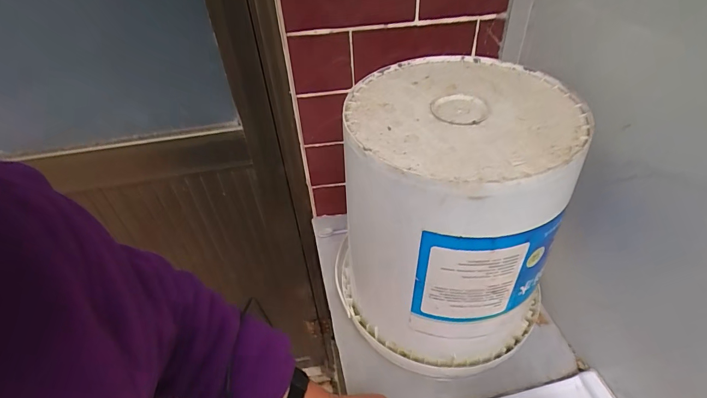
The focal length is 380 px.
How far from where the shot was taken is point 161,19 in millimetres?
604

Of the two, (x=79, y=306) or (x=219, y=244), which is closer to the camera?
(x=79, y=306)

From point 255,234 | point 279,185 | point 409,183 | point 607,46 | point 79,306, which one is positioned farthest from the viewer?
point 255,234

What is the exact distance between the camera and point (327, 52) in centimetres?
57.0

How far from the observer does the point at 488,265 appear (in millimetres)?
410

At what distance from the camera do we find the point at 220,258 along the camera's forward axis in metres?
0.891

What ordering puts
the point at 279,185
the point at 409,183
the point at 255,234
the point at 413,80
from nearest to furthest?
the point at 409,183 → the point at 413,80 → the point at 279,185 → the point at 255,234

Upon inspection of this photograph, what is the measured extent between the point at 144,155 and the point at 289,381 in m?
0.505

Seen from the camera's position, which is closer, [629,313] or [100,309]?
[100,309]

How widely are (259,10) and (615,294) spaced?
63.9cm

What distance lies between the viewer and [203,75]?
0.651 meters

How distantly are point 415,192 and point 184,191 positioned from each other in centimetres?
55.3

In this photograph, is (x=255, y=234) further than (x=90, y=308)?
Yes

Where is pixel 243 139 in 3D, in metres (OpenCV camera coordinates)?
(-0.198, -0.106, 0.687)

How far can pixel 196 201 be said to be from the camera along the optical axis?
77.9 cm

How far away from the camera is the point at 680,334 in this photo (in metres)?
0.533

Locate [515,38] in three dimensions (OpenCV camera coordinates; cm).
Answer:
(25.3, -25.1, 59.8)

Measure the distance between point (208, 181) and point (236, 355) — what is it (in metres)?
0.435

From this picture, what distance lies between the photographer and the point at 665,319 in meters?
0.538

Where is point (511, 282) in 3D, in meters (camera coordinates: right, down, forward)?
(0.180, 0.095, 0.438)

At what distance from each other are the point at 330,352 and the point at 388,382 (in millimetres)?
644

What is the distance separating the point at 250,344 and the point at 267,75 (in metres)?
0.405

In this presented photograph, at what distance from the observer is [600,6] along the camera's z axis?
0.515 metres
